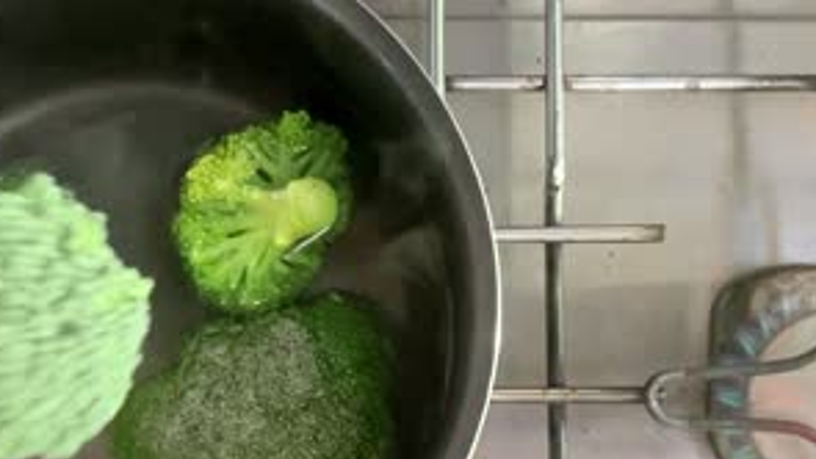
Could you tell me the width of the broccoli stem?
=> I'd estimate 1.5 cm.
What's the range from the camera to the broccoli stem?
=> Maybe 52.7 cm.
